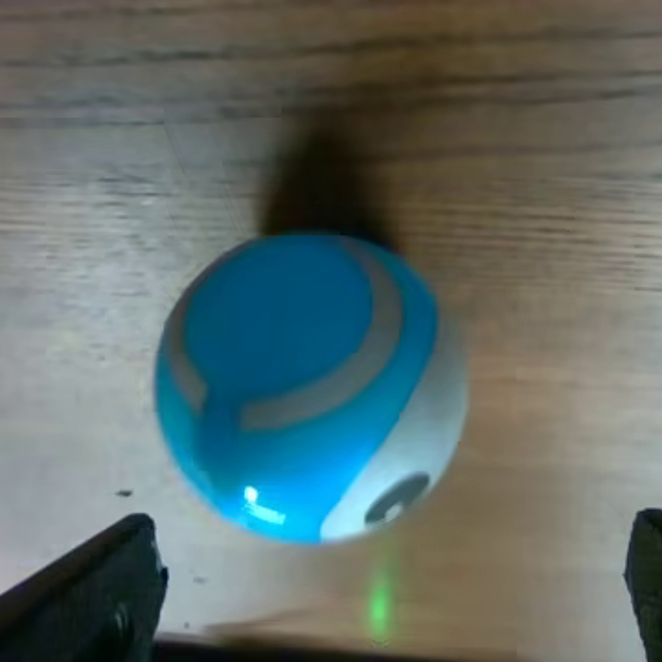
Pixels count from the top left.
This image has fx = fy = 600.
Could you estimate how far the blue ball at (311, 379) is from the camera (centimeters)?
About 9.3 cm.
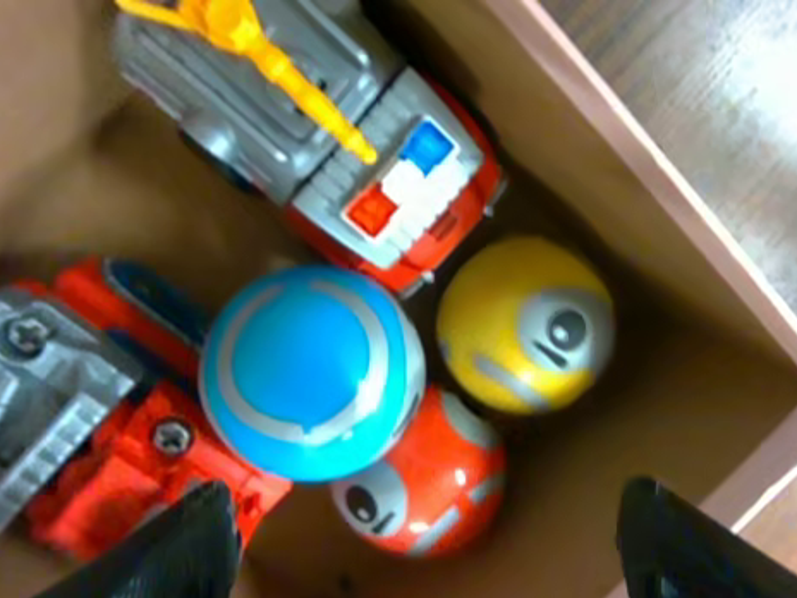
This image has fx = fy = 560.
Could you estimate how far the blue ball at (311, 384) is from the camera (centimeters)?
About 13.2 cm.
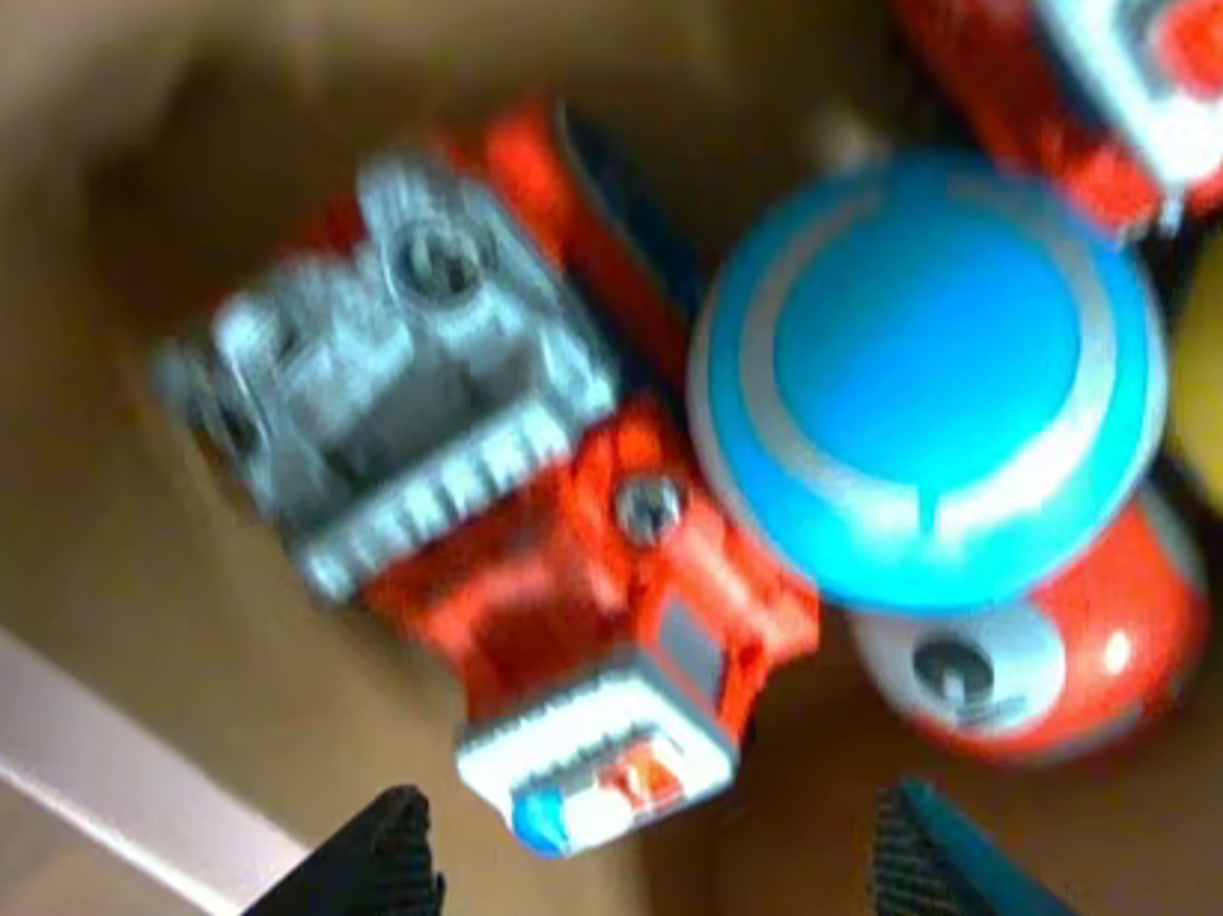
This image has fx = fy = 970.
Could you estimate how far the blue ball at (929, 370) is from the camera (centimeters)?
About 10.2 cm.
